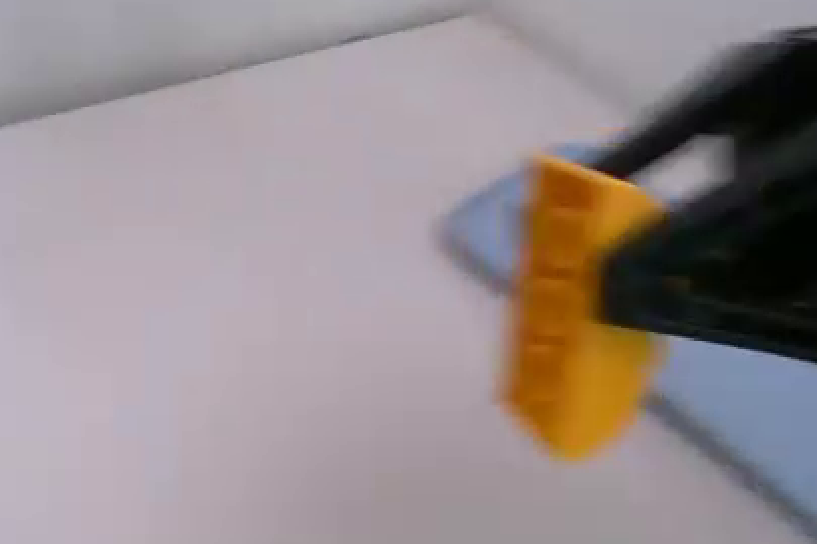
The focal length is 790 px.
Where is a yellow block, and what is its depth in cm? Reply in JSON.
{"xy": [577, 379], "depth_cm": 17.2}
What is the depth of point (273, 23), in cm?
59.3
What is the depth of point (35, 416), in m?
0.323
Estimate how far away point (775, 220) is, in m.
0.153
